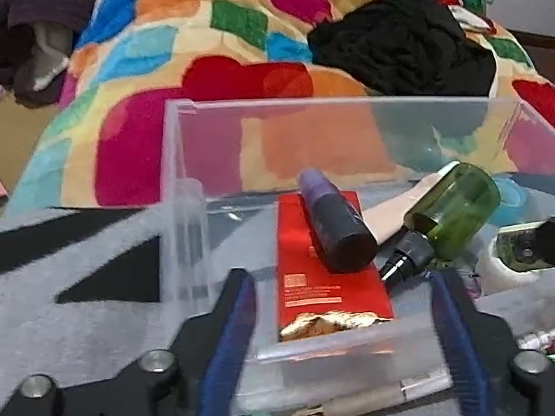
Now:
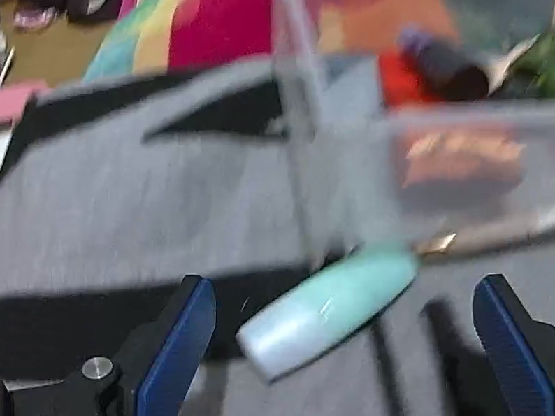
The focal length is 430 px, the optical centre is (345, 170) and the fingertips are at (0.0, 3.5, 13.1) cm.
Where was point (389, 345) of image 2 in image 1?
out of view
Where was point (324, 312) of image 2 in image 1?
out of view
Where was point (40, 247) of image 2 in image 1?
out of view
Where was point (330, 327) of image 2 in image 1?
out of view
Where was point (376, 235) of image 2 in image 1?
[255, 407]
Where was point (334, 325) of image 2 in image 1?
out of view
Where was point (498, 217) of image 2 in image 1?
[370, 387]
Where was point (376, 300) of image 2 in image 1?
out of view
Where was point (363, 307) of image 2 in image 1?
out of view
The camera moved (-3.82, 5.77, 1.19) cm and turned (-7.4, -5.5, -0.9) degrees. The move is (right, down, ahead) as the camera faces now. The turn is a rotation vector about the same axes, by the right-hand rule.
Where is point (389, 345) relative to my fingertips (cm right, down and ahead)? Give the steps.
Match in image 1: out of view, so can't triangulate
Estimated depth ≈ 15.0 cm
Right of the camera ≈ 1.6 cm
Down from the camera ≈ 6.5 cm
Offset = (right, down, depth) − fingertips = (1.6, 6.5, 15.0) − (0.0, 3.5, 13.1) = (1.6, 3.0, 1.9) cm
If I closed now, would that point be between the fingertips? no
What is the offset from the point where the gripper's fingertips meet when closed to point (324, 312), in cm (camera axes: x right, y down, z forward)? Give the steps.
Match in image 1: out of view, so can't triangulate
Estimated depth ≈ 14.3 cm
Right of the camera ≈ -0.7 cm
Down from the camera ≈ 4.9 cm
Offset = (right, down, depth) − fingertips = (-0.7, 4.9, 14.3) − (0.0, 3.5, 13.1) = (-0.7, 1.4, 1.2) cm
If I closed now, would that point be between the fingertips? maybe
